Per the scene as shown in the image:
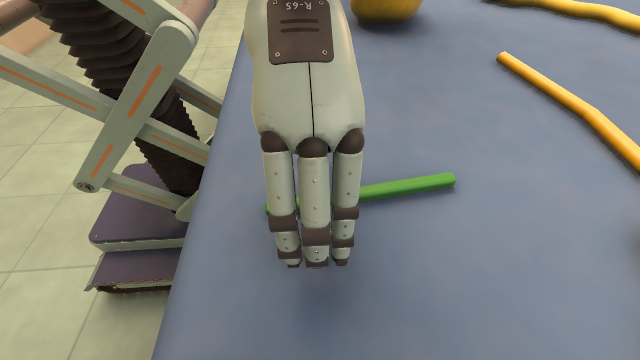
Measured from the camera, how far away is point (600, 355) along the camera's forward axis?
0.168 meters

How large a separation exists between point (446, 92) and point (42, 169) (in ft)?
5.625

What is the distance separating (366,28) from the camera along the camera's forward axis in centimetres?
49.4

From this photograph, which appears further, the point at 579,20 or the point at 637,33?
the point at 579,20

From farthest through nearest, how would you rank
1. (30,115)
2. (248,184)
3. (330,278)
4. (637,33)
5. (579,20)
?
(30,115)
(579,20)
(637,33)
(248,184)
(330,278)

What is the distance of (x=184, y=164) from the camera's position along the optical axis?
0.693m

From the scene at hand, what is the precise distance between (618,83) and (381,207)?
1.339ft

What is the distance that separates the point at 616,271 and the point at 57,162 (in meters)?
1.830

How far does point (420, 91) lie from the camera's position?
0.359 meters

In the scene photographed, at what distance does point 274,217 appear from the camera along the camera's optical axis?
149mm

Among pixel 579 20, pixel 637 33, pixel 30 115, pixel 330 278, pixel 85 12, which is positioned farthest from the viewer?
pixel 30 115

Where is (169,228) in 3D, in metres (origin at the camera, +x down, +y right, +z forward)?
(0.147, -0.456, 0.798)

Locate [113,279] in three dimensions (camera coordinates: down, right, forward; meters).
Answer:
(0.289, -0.599, 0.764)

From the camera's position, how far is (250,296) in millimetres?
194

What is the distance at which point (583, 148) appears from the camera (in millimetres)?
285

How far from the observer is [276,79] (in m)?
0.135

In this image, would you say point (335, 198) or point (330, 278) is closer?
point (335, 198)

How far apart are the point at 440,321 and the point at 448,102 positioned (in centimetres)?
26.8

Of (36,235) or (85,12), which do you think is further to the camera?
(36,235)

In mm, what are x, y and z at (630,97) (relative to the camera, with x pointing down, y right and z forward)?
(-107, 404, 343)

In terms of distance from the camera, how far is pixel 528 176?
0.262 meters

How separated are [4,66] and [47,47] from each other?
2.447 meters

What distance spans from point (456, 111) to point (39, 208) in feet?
5.095
